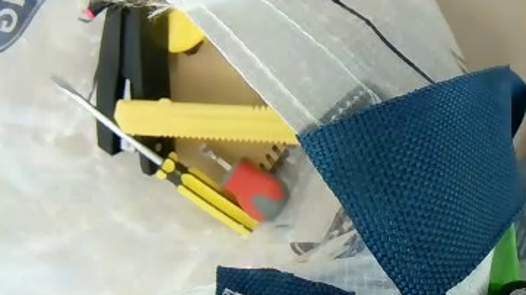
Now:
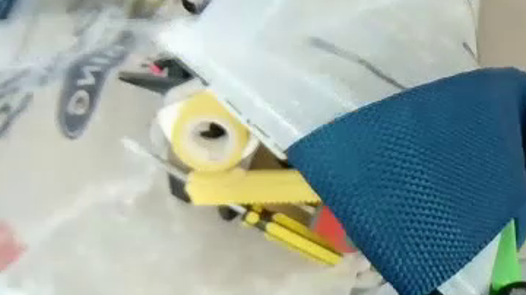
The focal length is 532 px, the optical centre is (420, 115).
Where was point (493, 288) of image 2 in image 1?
on the gripper
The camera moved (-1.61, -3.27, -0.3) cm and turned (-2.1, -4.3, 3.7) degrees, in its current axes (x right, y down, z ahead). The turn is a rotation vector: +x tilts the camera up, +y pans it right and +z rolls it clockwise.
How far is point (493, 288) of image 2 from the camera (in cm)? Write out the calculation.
Same point in image 1: it moves with the camera, so can't triangulate
Estimated depth ≈ 11.5 cm
